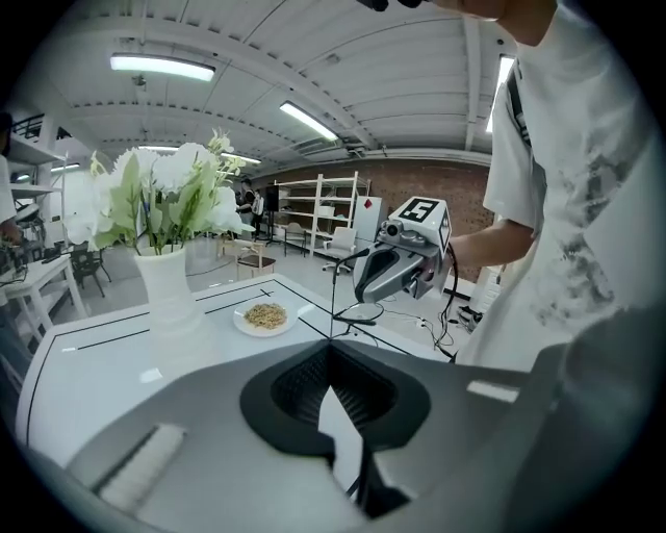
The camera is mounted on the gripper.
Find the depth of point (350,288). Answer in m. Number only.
2.51
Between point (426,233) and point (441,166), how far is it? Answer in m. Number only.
3.65
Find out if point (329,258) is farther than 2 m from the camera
Yep
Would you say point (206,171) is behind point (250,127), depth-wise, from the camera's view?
Nope
